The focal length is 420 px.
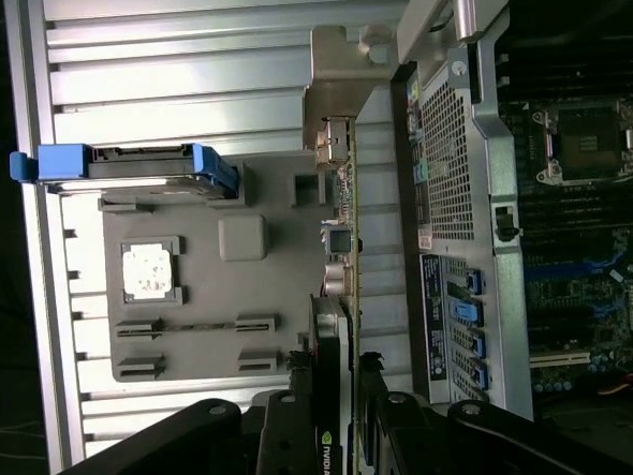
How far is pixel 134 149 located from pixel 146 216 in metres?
0.159

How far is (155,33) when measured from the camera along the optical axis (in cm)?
40.2

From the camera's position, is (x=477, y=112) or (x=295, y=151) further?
(x=295, y=151)

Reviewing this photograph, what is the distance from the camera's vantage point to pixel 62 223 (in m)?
0.401

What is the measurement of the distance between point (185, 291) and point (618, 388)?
39.6 centimetres

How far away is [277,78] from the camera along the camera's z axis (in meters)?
0.405

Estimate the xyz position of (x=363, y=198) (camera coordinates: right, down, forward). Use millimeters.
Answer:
(45, -37, 408)

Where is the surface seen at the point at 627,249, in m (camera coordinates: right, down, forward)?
(0.293, 0.011, 0.397)

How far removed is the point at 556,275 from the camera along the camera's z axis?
0.394m

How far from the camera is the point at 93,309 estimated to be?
403 mm

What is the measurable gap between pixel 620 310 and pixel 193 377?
0.409m

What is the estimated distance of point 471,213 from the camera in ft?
0.893

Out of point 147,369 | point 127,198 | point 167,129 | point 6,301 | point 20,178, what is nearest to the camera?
point 20,178

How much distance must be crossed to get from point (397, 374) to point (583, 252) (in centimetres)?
20.9

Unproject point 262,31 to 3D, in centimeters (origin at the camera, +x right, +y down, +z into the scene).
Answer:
(-5.2, -19.7, 40.4)

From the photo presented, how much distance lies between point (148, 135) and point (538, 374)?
43.3 cm

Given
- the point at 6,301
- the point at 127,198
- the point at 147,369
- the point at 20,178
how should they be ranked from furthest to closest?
the point at 6,301
the point at 147,369
the point at 127,198
the point at 20,178

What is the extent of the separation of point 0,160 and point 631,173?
1472 millimetres

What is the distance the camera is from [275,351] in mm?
399

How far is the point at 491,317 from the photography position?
9.90 inches

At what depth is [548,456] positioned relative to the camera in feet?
0.270

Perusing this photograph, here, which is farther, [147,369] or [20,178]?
[147,369]

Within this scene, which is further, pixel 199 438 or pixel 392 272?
pixel 392 272
